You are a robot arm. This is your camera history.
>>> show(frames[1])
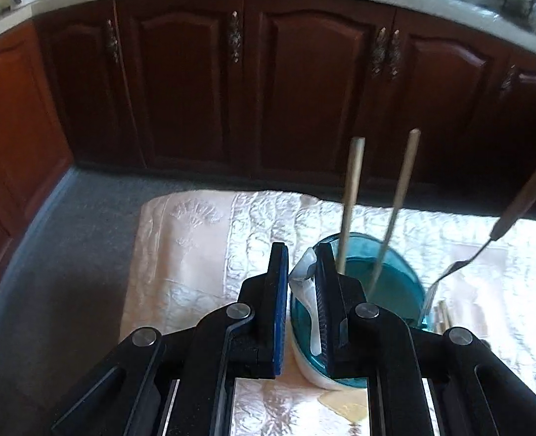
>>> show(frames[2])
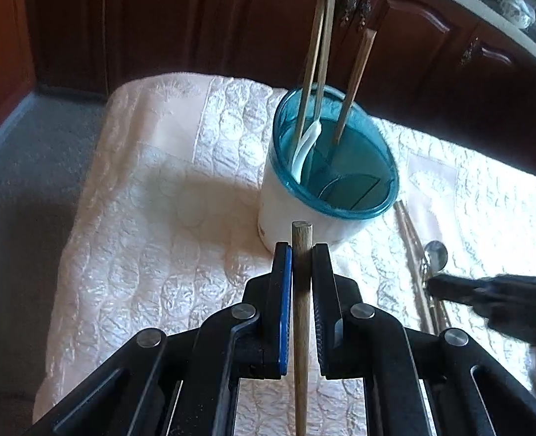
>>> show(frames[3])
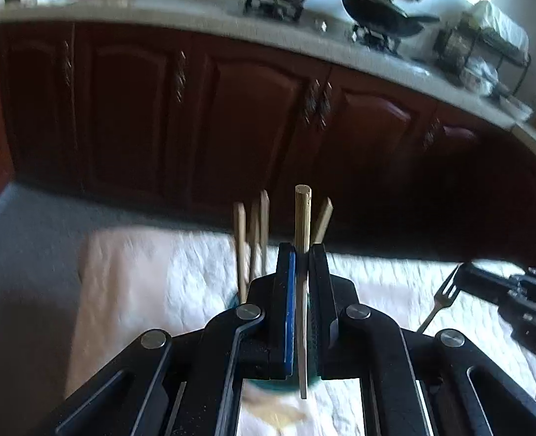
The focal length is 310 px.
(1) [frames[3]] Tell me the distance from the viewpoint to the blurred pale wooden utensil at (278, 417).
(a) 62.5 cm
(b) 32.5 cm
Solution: b
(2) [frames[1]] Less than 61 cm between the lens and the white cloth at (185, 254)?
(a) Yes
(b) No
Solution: a
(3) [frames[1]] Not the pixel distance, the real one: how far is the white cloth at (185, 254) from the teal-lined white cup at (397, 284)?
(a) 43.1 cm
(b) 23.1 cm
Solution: b
